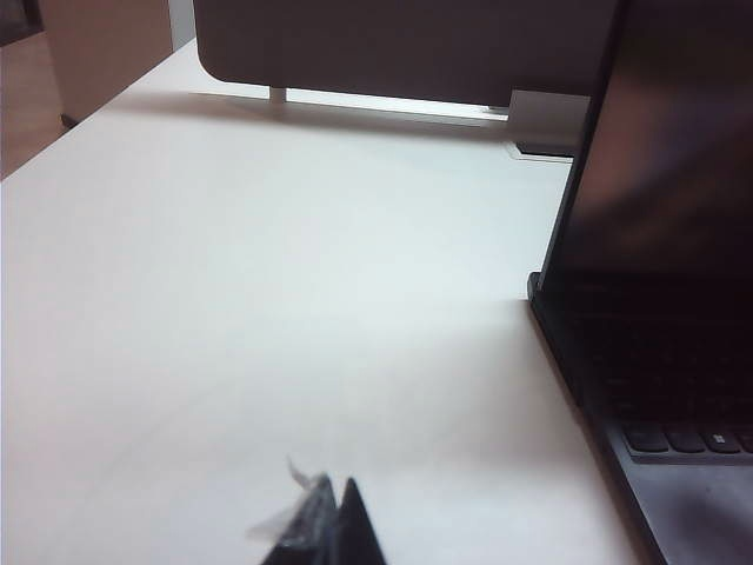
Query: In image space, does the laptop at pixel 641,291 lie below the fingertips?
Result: No.
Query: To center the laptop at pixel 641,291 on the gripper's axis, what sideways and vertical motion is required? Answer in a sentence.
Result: Shift 18.1 cm to the right and 10.3 cm down.
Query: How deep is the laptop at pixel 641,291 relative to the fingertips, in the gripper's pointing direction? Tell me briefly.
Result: Around 25.6 cm forward.
